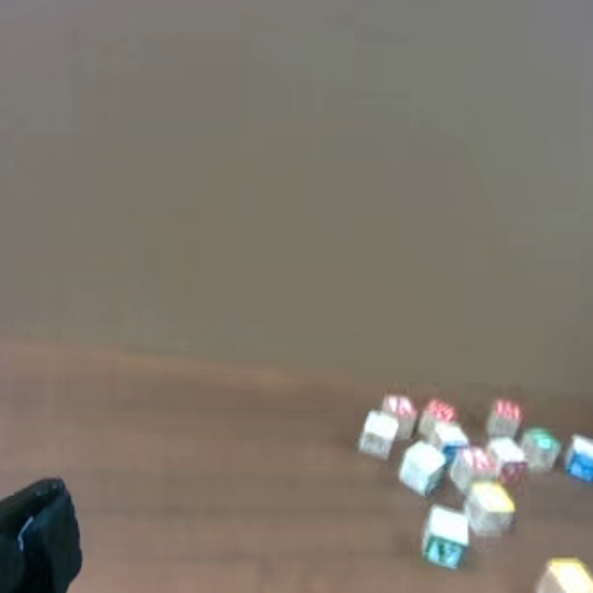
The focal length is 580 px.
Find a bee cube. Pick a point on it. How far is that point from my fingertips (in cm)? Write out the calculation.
Where the fingertips would meet: at (349, 509), depth: about 9.5 cm
Bee cube: at (422, 462), depth: about 52.8 cm
Forward = object depth - fingertip depth = 52.8 - 9.5 = 43.3 cm
Right of the fingertips: about 6.2 cm
Down from the fingertips: about 11.1 cm
Distance = sqrt(forward^2 + right^2 + down^2) = sqrt(43.3^2 + 6.2^2 + 11.1^2) = 45.1 cm
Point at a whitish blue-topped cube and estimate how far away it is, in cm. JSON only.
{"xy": [585, 452], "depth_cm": 61.1}
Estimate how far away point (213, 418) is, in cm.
55.7
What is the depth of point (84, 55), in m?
0.51
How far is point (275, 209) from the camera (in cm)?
59.8
